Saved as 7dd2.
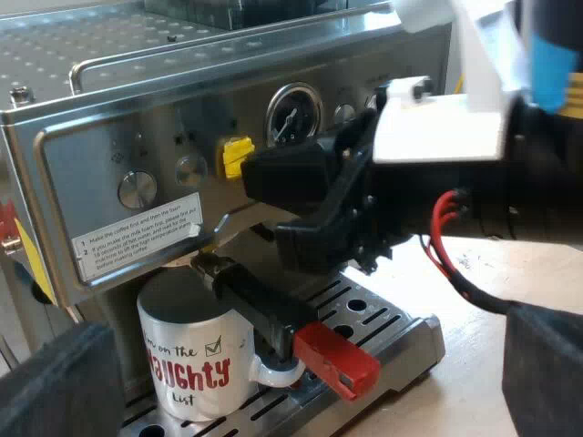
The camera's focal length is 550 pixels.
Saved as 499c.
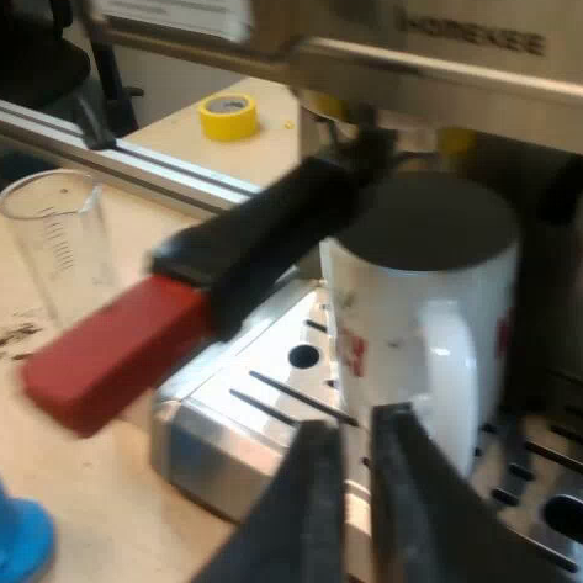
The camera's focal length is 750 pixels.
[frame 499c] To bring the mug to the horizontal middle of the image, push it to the left.
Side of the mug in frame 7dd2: left.
